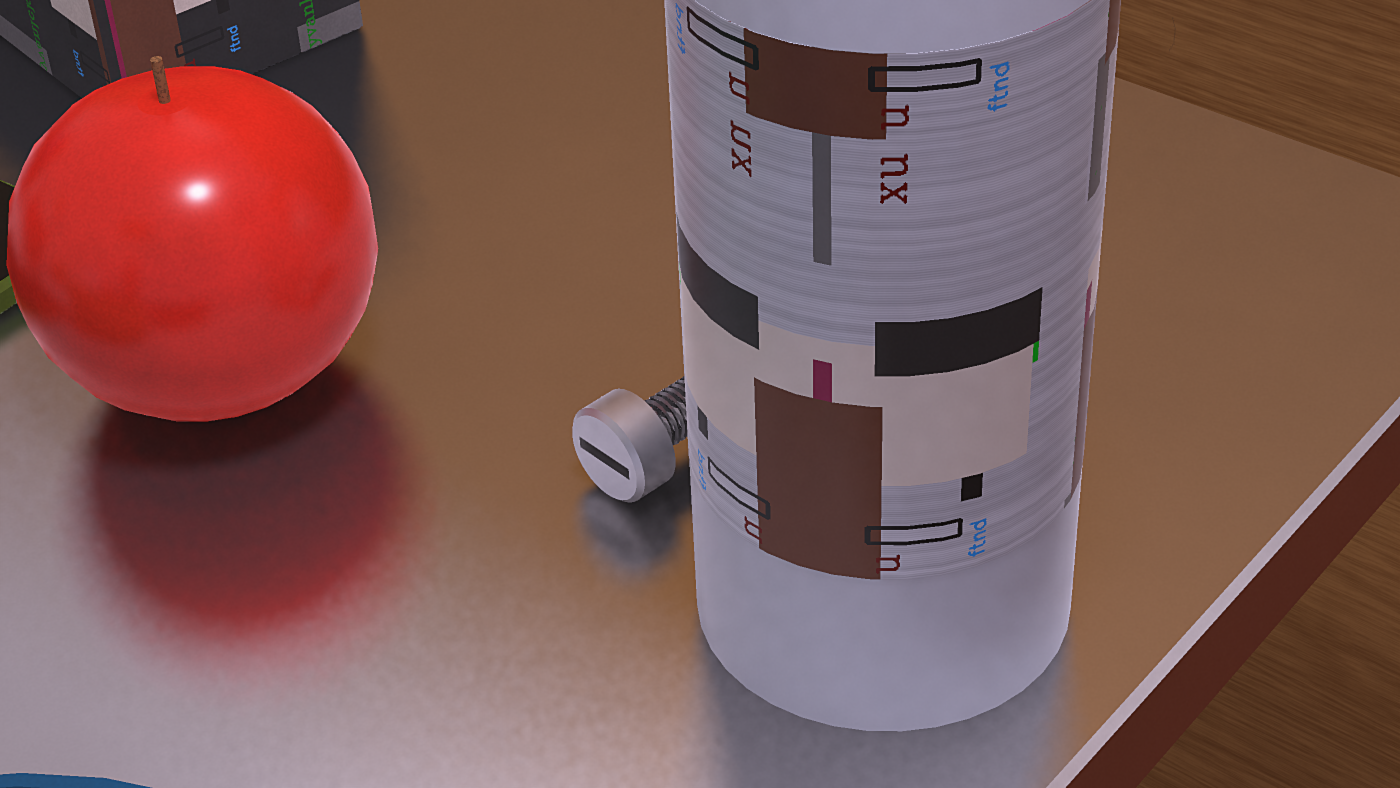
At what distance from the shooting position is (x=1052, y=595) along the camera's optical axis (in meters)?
0.459

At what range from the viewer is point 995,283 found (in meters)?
0.397

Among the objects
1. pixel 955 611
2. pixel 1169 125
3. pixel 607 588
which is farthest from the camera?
pixel 1169 125

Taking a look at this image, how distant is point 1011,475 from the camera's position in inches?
16.80

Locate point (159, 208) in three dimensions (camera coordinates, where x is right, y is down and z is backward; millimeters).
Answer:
(-111, -38, -492)

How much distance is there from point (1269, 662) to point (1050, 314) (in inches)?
18.29

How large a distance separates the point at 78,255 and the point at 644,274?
0.142 meters

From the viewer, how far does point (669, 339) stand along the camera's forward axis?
55.9cm

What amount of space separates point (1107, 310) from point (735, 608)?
0.148 m

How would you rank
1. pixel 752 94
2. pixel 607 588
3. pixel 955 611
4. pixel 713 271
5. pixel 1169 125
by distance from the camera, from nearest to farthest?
pixel 752 94 → pixel 713 271 → pixel 955 611 → pixel 607 588 → pixel 1169 125

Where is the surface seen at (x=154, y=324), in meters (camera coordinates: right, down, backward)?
(-0.113, -0.014, -0.496)

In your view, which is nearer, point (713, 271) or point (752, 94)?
point (752, 94)

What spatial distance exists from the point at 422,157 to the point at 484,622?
0.176 m

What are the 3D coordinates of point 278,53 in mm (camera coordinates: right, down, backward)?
(-116, -94, -661)

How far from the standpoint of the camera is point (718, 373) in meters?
0.426

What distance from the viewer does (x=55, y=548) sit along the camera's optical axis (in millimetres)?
510

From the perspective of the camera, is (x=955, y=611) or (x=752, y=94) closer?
(x=752, y=94)

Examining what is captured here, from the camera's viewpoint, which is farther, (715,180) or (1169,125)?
(1169,125)

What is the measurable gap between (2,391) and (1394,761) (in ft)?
1.642

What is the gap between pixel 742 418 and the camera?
1.397ft

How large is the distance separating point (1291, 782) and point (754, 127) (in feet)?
1.816

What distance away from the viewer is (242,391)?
0.513m

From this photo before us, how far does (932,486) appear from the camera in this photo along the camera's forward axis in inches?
16.58
